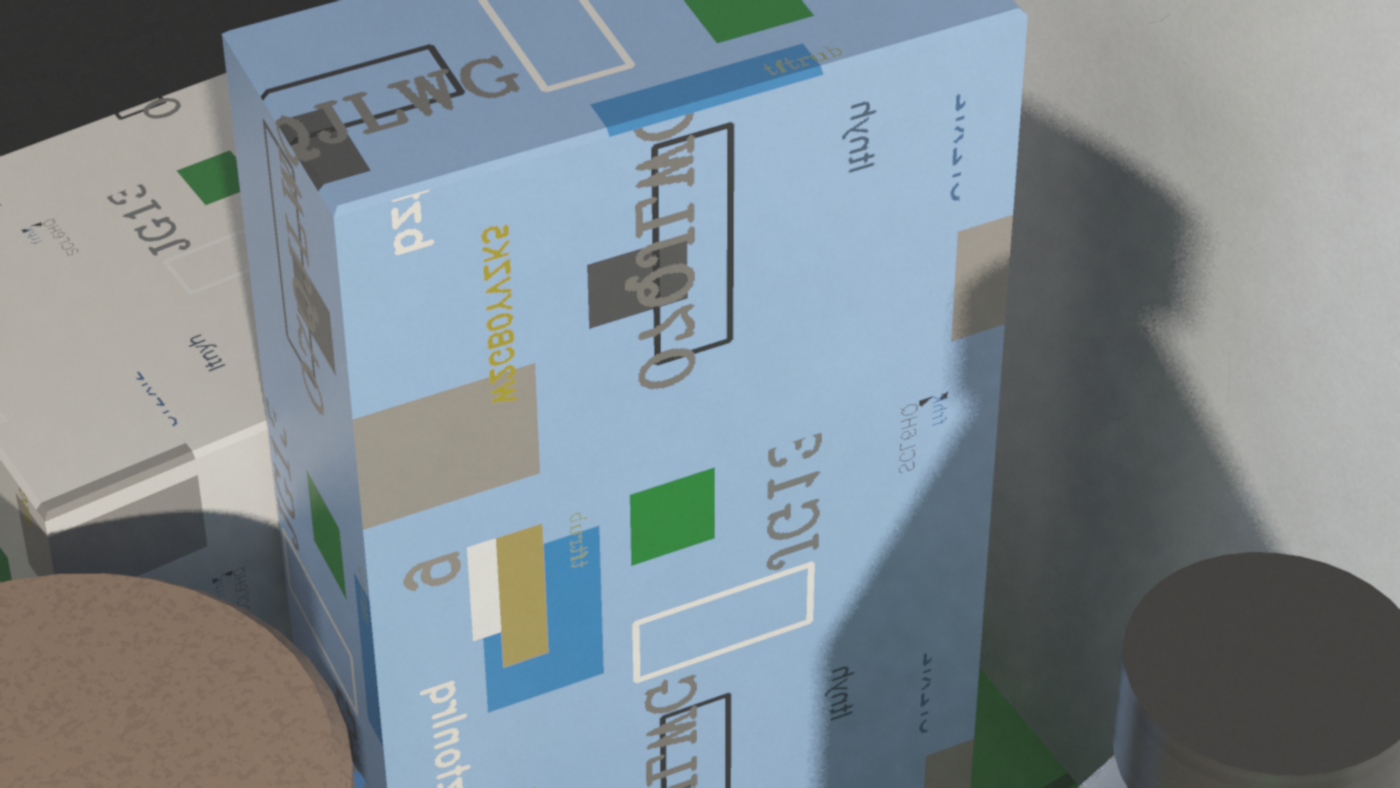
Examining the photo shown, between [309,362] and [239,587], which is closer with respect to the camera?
[309,362]

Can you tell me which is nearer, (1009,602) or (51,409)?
(51,409)

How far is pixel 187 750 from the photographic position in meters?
0.421

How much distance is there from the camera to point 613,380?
43.3cm

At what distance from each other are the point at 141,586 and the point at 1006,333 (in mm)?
153

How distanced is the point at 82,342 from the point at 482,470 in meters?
0.074

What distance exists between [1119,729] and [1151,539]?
0.536ft

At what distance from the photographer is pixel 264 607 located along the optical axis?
0.487 m

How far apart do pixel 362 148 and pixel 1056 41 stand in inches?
4.92

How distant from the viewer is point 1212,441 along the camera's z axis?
1.610ft

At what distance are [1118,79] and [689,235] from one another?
84 millimetres

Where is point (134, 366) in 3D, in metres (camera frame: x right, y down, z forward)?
(-0.075, -0.004, 0.475)

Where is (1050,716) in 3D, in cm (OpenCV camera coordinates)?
(5.6, 5.1, 56.9)

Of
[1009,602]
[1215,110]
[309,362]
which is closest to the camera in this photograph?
[309,362]

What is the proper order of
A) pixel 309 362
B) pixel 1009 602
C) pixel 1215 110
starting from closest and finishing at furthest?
pixel 309 362 → pixel 1215 110 → pixel 1009 602

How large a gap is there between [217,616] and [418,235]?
0.062 meters

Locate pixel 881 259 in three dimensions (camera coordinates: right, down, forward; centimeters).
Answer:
(2.2, -1.7, 44.0)

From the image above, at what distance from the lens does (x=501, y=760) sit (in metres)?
0.469

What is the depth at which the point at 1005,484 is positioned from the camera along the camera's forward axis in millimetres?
554

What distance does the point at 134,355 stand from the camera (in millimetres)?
477

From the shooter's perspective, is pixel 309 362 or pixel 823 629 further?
pixel 823 629

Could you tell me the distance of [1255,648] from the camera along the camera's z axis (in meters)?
0.352

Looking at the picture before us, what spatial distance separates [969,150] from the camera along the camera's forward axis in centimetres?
43.5
